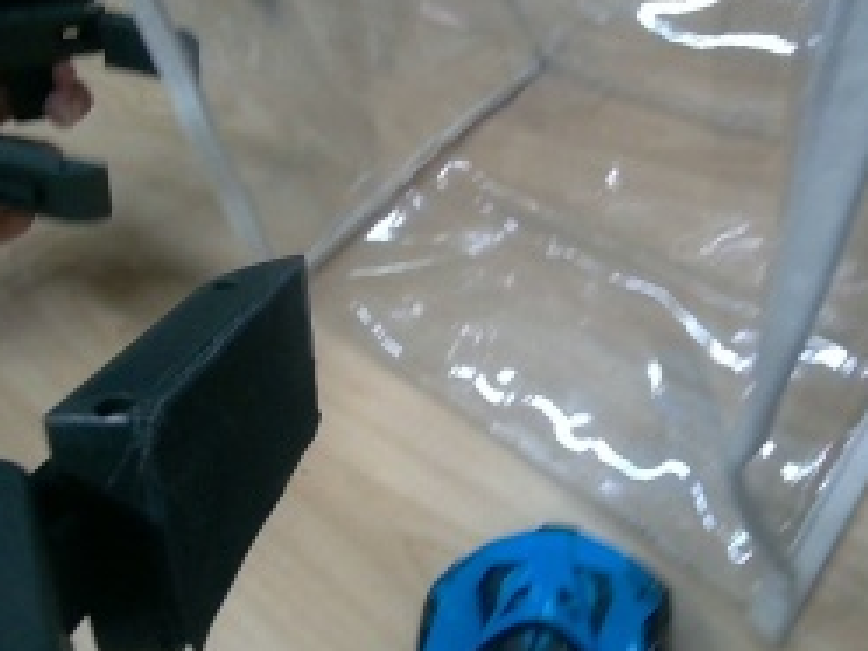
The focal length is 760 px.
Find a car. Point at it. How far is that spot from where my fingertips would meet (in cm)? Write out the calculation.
Where the fingertips would meet: pixel (601, 309), depth: about 11.2 cm
Car: pixel (544, 624), depth: about 20.6 cm
Forward = object depth - fingertip depth = 20.6 - 11.2 = 9.4 cm
Right of the fingertips: about -0.8 cm
Down from the fingertips: about 9.1 cm
Distance = sqrt(forward^2 + right^2 + down^2) = sqrt(9.4^2 + (-0.8)^2 + 9.1^2) = 13.1 cm
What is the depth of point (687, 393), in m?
0.272
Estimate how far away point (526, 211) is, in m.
0.354
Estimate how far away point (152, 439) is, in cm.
6.2
